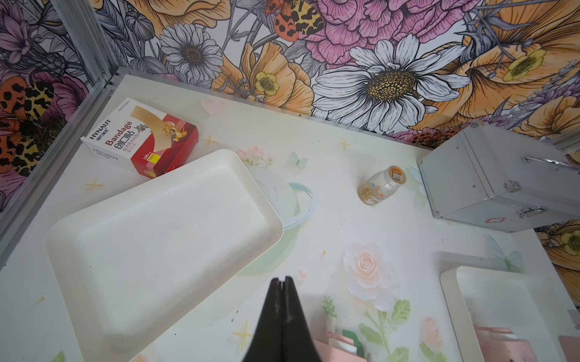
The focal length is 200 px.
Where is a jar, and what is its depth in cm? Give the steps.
Pixel: (385, 181)
Edge pixels: (361, 200), (402, 170)
Span in pixels = sqrt((402 - 361)**2 + (200 - 170)**2) = 51 px
Physical span ~ 10.2 cm
Depth = focal length * physical span / span in pixels = 200 * 10.2 / 51 = 40.0 cm
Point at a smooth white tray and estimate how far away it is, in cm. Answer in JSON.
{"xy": [514, 300], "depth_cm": 44.5}
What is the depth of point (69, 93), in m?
0.403
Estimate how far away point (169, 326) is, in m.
0.250
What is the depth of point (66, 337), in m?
0.244
